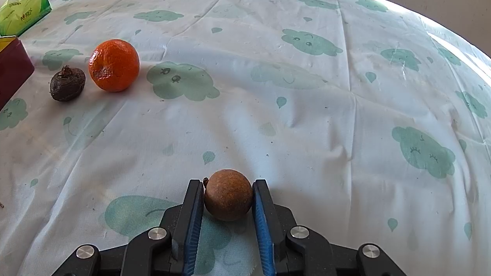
(1) Checking: how far is the dark wrinkled fruit located at (66,84) from my camera right now? Roughly is fine.
Solution: ~0.17 m
(2) Could a parallel gripper set to 0.04 m close around the small round brown fruit located at (228,188)? Reply YES or NO.
Solution: YES
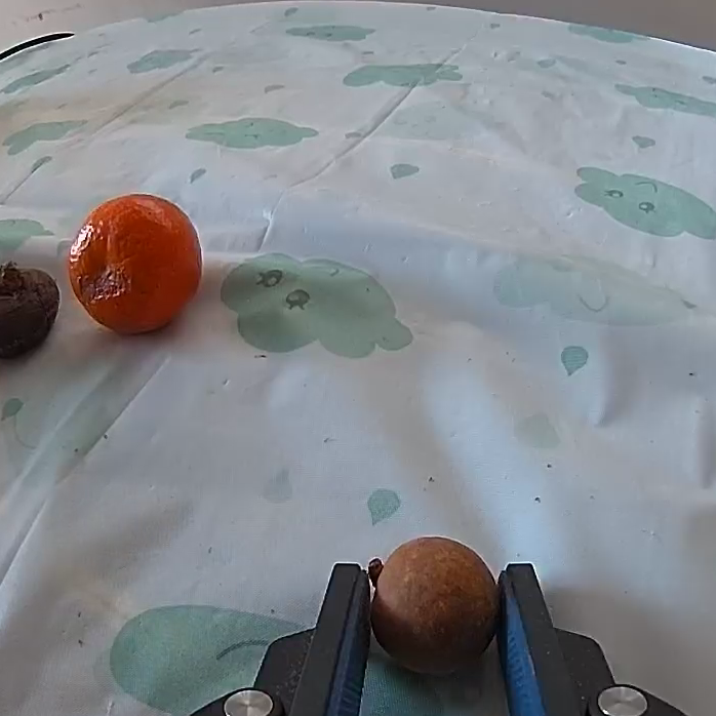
(3) Checking: how far is the tangerine from my camera right now? Roughly is fine.
Solution: ~0.16 m
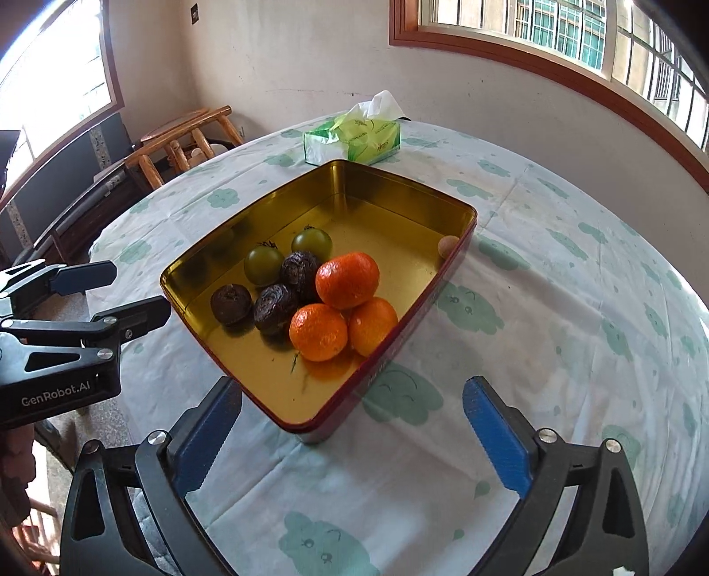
(4) Checking: how far is the tangerine located at (318,328) from my camera right now? Roughly is fine.
Solution: ~0.17 m
